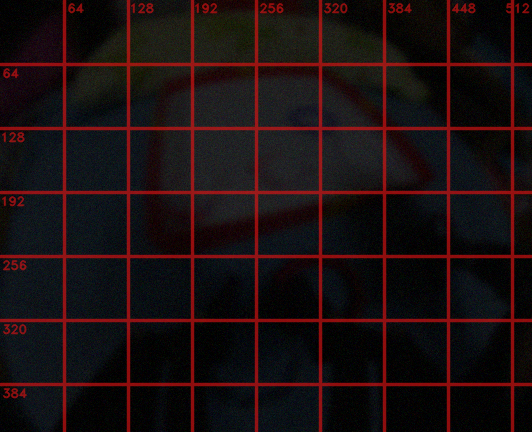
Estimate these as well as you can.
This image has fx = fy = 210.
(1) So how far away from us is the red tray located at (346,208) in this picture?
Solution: 14.6 cm
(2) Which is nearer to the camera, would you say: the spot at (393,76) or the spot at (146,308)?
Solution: The spot at (146,308)
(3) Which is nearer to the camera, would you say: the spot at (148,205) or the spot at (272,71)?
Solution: The spot at (148,205)
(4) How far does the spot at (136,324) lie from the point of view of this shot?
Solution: 10.7 cm
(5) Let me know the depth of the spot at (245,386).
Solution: 9.8 cm
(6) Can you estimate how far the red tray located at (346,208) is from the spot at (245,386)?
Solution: 14.3 cm
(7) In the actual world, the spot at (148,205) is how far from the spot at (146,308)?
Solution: 7.0 cm
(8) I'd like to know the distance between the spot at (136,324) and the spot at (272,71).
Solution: 36.5 cm
